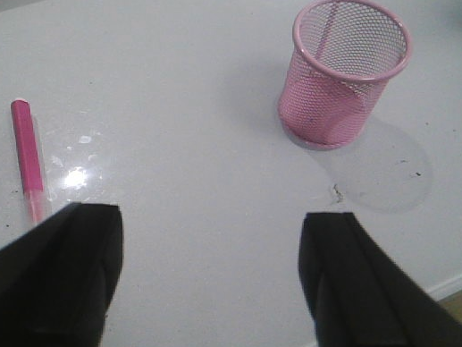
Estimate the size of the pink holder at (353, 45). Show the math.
Actual size: about 12.5 cm
Opposite edges: (289, 130), (376, 4)
Size in pixels = sqrt((376 - 289)^2 + (130 - 4)^2) = 153 px
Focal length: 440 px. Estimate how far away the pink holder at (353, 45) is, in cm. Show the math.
Distance = focal length * actual size / size in pixels = 440 * 12.5 / 153 = 35.9 cm
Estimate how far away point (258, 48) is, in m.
0.458
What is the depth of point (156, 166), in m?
0.380
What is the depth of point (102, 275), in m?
0.095
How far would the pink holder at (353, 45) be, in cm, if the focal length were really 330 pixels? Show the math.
Distance = focal length * actual size / size in pixels = 330 * 12.5 / 153 = 27.0 cm
